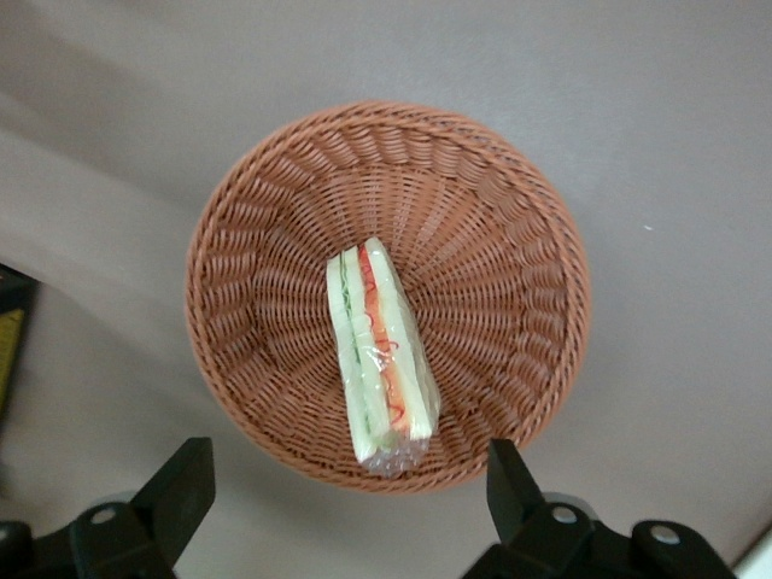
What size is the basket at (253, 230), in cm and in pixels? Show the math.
Actual size ≈ 29.0 cm
Edge pixels: (186, 297), (589, 297)
Size in pixels = 589 − 186 = 403 px
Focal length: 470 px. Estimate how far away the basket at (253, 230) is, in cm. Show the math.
Distance = focal length × actual size / size in pixels = 470 × 29.0 / 403 = 33.8 cm
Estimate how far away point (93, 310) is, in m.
0.415
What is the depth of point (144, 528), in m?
0.106
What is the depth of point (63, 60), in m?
0.363
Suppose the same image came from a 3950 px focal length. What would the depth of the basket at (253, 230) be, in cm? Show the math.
Distance = focal length × actual size / size in pixels = 3950 × 29.0 / 403 = 284.2 cm
